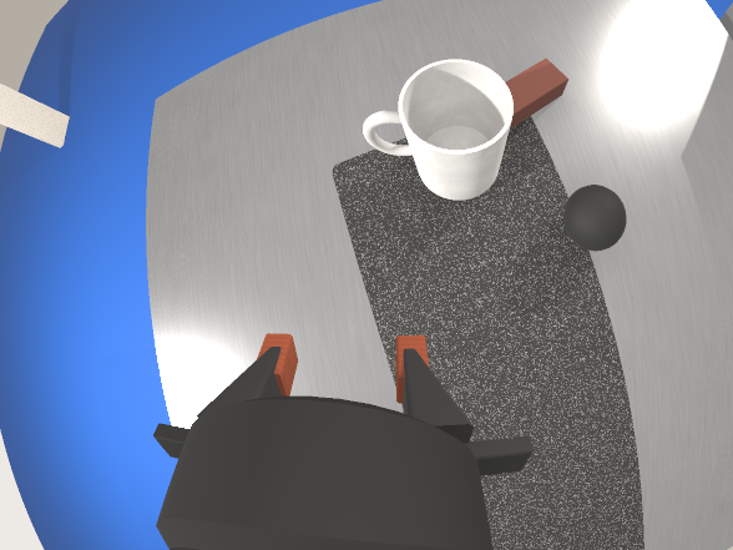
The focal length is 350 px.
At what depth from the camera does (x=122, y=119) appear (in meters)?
1.474

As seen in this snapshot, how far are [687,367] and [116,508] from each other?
2.383m

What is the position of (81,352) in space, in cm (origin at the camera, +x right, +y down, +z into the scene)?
(-152.5, 40.6, 142.0)

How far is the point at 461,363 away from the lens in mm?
297

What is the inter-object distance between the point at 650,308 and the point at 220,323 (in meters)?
0.443

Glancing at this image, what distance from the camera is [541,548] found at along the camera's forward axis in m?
0.256

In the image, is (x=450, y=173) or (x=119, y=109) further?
(x=119, y=109)

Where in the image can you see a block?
[535, 89]

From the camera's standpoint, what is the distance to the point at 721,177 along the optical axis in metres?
0.232

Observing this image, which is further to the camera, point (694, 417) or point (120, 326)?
point (120, 326)

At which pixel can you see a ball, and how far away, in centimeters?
(595, 217), 22.7 centimeters

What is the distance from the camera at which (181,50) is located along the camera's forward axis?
1.405 m

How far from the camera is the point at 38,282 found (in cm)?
163.1

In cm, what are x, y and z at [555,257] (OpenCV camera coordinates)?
(16.8, -1.6, 28.2)

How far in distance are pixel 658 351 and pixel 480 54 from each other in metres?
0.358

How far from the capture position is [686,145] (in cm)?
24.7

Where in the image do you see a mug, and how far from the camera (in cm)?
[450, 121], 30.4 cm

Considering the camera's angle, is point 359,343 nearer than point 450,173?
No

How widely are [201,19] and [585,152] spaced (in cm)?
201.8

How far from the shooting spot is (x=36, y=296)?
1.628 meters
